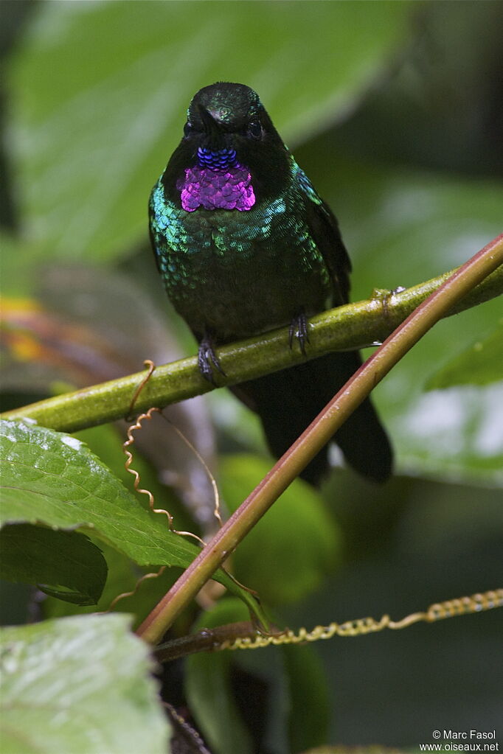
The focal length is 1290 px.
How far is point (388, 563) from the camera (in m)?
0.365
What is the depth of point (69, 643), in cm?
17.4
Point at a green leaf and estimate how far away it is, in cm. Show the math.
Location: (280, 535)
Edges: (243, 455), (309, 592)
Size in the image = √((309 - 243)² + (592 - 455)²) = 152 px
True size ≈ 3.6 cm
Depth = focal length × true size / size in the image = 1290 × 3.6 / 152 = 30.6 cm
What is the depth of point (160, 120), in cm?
38.8
